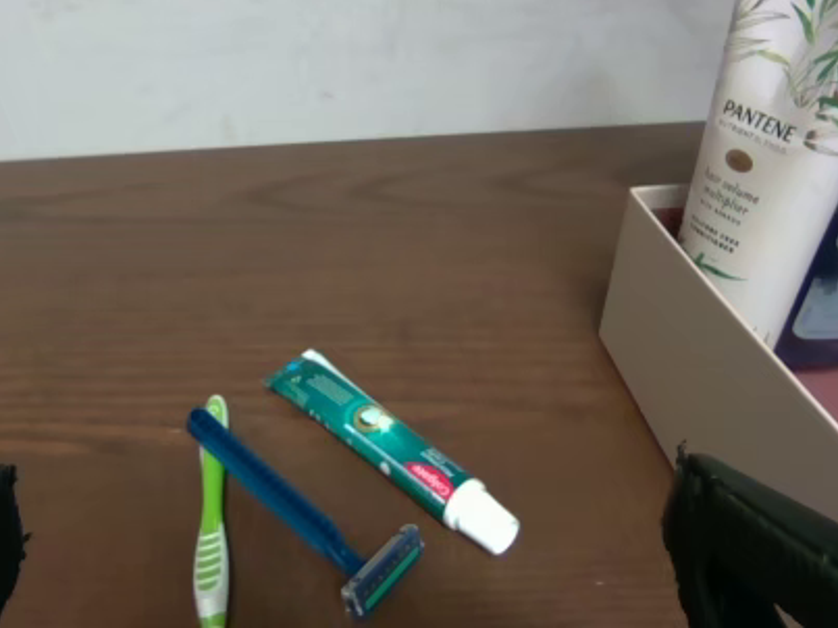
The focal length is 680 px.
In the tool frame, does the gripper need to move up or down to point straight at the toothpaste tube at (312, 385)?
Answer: You'd move down.
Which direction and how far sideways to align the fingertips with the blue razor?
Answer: Roughly 1.7 cm to the right.
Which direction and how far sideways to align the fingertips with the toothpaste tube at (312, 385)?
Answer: Roughly 0.8 cm to the left.
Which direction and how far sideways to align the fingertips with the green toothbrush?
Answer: Roughly 4.4 cm to the left.
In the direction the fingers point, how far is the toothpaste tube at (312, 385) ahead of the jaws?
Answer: About 19.7 cm, forward only.
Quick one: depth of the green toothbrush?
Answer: The camera is 25.4 cm from the green toothbrush.
